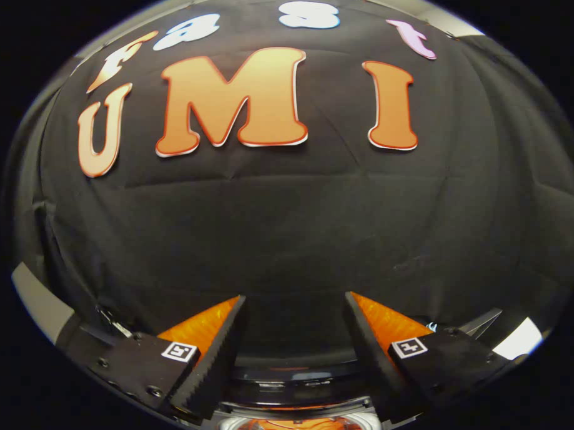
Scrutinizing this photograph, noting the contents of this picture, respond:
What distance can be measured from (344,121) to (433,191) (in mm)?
348

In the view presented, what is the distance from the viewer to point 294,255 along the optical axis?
1.723 feet

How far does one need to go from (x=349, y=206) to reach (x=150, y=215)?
1.768 feet

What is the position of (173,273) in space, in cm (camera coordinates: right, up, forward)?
(-35.0, -20.3, 53.4)

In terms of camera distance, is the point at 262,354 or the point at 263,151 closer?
the point at 263,151

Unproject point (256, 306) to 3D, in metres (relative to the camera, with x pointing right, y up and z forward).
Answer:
(-0.097, -0.320, 0.567)

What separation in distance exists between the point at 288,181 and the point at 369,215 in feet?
0.764

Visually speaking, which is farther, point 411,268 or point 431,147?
point 411,268

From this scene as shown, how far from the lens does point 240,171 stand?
1.513 feet

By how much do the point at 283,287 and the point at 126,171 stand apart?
0.607m

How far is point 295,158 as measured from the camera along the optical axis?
45.6 centimetres

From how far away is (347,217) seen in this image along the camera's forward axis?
50.2 cm

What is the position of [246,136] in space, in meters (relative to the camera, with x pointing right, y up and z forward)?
(-0.095, 0.208, 0.435)

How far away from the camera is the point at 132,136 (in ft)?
1.371

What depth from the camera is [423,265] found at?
0.577 meters

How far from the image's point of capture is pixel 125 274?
54.4cm

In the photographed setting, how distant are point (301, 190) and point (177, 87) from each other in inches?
18.60

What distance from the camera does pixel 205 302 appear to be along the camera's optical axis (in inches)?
22.20

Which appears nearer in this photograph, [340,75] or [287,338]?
[340,75]

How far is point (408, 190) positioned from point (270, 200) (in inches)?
14.66

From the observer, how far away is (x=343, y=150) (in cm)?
45.3
